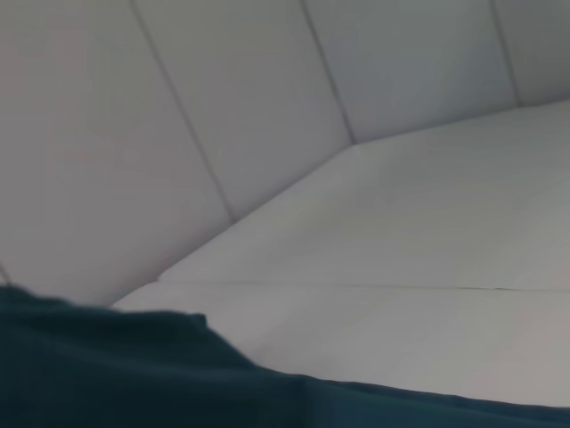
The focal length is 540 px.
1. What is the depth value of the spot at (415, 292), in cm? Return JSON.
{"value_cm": 49.6}
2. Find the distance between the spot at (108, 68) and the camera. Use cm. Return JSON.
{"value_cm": 88.9}
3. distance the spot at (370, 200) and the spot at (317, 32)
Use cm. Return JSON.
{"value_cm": 53.5}
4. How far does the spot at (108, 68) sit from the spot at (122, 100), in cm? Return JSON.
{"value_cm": 5.4}
